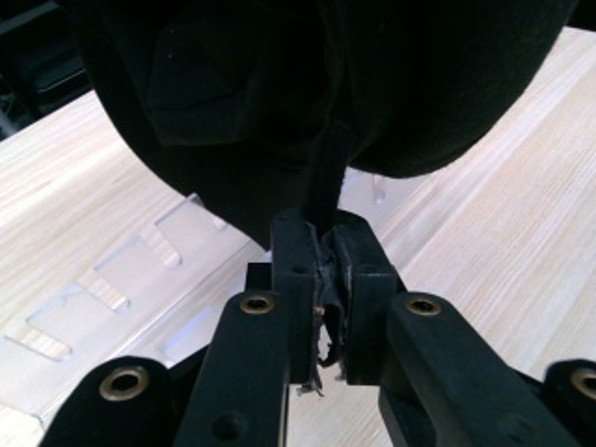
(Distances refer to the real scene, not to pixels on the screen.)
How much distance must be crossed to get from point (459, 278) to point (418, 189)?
0.080 meters

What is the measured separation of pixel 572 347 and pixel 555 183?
0.414 feet

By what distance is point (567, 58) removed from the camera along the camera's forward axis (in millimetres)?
391

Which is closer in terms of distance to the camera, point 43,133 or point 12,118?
point 43,133

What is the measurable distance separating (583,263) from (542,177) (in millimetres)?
75

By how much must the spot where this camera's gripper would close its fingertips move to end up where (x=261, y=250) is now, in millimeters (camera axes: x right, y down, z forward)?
(-31, 11, 171)

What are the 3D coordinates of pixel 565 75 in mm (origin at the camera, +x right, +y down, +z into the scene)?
(243, -135, 375)

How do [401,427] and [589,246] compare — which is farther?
[589,246]

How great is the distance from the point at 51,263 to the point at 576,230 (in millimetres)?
376

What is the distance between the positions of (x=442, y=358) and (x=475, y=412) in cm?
1.1

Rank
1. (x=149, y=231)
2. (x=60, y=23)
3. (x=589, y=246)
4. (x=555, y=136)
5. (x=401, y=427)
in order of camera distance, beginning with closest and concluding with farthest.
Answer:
(x=401, y=427) → (x=149, y=231) → (x=589, y=246) → (x=555, y=136) → (x=60, y=23)

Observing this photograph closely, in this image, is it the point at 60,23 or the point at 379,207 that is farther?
the point at 60,23

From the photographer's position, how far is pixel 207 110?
6.02 inches

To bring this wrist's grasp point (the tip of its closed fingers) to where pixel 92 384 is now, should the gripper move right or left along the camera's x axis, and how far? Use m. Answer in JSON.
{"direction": "left", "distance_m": 0.035}

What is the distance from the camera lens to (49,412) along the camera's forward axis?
22.9 cm

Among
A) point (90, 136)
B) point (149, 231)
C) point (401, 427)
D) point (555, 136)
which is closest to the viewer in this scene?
point (401, 427)

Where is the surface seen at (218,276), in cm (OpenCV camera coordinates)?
(-5.4, 3.6, 27.5)

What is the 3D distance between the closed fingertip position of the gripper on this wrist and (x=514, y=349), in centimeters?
17.2

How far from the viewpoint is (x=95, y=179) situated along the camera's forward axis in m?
0.363

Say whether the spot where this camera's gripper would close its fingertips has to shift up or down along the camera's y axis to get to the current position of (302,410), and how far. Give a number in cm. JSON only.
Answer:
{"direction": "down", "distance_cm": 9.3}

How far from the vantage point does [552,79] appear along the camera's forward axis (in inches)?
14.76

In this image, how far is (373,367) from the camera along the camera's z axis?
8.6 cm

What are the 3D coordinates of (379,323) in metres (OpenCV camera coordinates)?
(0.017, 0.020, 0.084)

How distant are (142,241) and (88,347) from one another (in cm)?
7.1

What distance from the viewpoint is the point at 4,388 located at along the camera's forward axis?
7.77 inches

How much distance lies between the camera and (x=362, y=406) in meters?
0.216

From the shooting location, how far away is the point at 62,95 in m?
1.047
